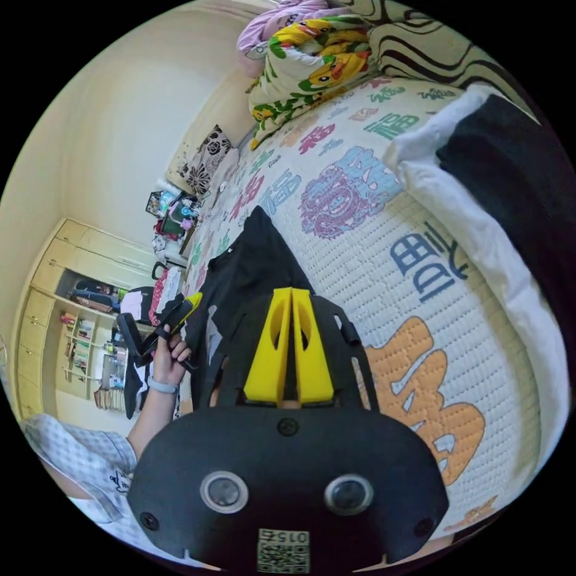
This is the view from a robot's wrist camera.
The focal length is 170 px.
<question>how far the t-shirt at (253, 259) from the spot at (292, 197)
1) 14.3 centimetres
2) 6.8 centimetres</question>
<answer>1)</answer>
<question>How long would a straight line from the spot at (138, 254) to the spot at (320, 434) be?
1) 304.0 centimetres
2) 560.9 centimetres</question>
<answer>1)</answer>
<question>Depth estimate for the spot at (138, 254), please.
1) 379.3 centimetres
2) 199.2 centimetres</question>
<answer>2)</answer>
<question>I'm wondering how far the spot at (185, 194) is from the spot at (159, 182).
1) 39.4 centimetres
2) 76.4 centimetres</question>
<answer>1)</answer>
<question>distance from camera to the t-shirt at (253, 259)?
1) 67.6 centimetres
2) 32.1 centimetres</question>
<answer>2)</answer>
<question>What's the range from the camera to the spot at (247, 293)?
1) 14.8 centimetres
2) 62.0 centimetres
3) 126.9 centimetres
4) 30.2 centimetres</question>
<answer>4)</answer>
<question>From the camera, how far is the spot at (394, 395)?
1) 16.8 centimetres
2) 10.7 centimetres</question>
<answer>2)</answer>
